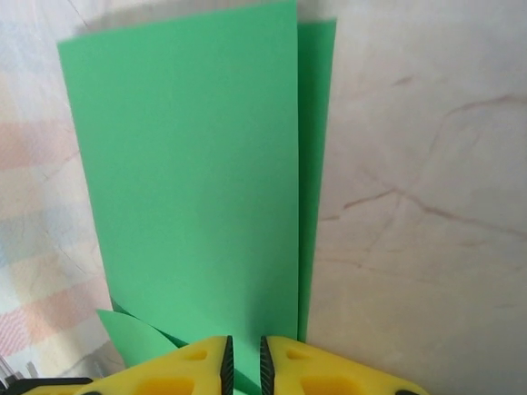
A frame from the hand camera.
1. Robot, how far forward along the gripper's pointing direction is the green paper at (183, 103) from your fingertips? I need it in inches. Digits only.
0.8
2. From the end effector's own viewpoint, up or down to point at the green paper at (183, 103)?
up
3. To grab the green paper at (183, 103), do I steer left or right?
left
